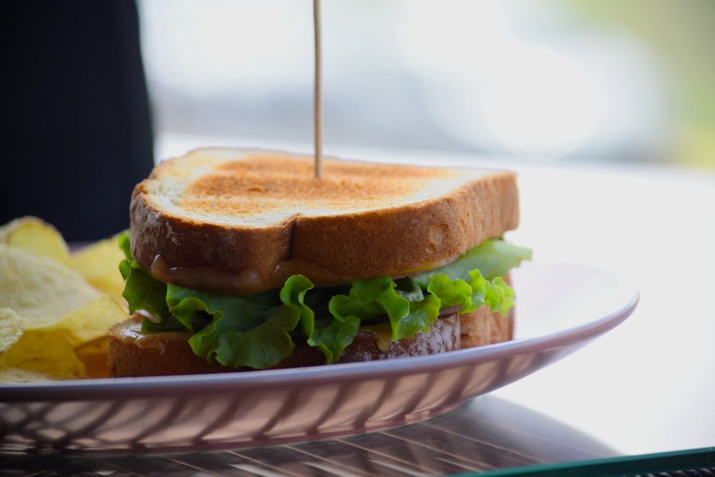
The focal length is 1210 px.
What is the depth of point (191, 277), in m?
0.358
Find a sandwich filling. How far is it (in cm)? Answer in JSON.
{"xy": [319, 307], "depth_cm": 35.7}
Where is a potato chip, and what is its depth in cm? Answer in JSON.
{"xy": [91, 320], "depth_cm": 39.4}
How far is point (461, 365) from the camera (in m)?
0.307
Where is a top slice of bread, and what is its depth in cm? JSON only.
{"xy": [307, 219], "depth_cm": 36.1}
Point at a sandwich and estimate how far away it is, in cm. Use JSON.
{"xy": [312, 262], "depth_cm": 35.8}
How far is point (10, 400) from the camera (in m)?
0.294
